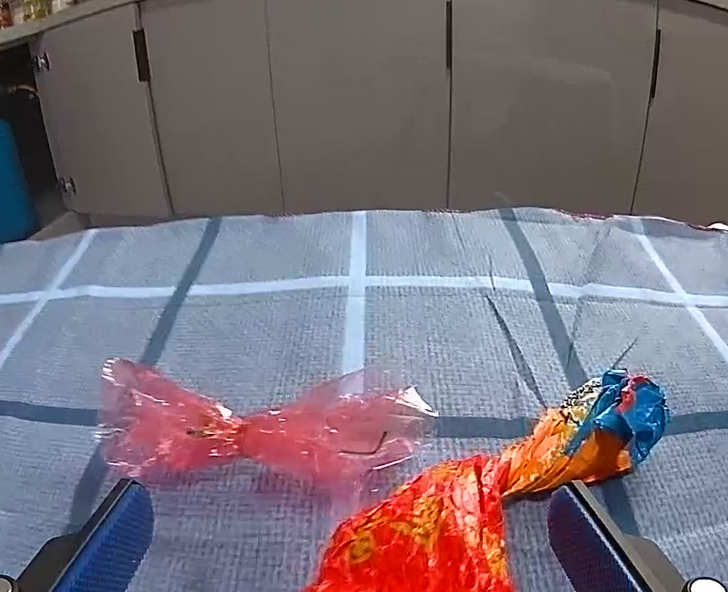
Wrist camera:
does the spot at pixel (486, 28) exceed 62 cm in distance from the camera Yes.
How much is the distance from the spot at pixel (486, 28) to the spot at pixel (504, 195)? 37.6 cm.
The spot at pixel (350, 100) vs the spot at pixel (439, 281), which is nearer the lens? The spot at pixel (439, 281).
How much more depth does the spot at pixel (212, 155) have than the spot at pixel (504, 195)? 18.5 cm.
